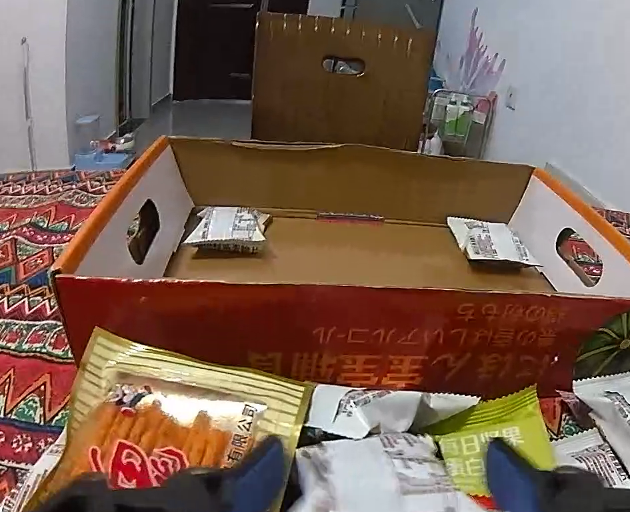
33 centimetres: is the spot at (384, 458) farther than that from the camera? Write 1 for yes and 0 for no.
0
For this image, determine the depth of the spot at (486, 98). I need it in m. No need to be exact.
I'd say 1.86 metres.
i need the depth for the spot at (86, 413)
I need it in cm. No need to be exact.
About 16 centimetres from the camera.
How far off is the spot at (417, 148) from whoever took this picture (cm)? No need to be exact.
It's about 109 centimetres away.
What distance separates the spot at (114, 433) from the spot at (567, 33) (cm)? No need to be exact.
That's roughly 160 centimetres.
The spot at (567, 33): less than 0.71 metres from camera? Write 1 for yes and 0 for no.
0
